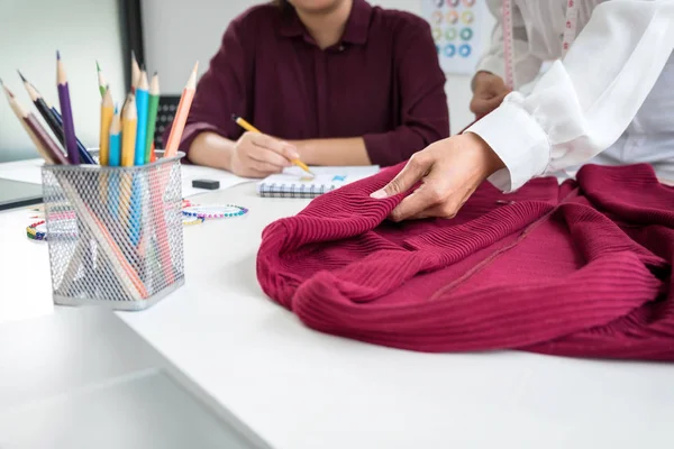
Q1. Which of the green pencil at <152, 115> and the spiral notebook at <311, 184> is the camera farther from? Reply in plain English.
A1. Of the green pencil at <152, 115> and the spiral notebook at <311, 184>, the more remote from the camera is the spiral notebook.

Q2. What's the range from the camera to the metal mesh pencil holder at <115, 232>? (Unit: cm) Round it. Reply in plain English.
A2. From where the picture was taken, the metal mesh pencil holder at <115, 232> is about 70 cm away.

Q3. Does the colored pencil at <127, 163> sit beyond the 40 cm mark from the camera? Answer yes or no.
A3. yes

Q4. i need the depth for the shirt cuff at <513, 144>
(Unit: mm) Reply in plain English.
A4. The distance between the lens and the shirt cuff at <513, 144> is 875 mm.

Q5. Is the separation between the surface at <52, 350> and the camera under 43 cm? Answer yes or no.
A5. no

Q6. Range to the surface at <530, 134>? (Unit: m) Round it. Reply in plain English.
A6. Seen from the camera, the surface at <530, 134> lies at a depth of 0.88 m.

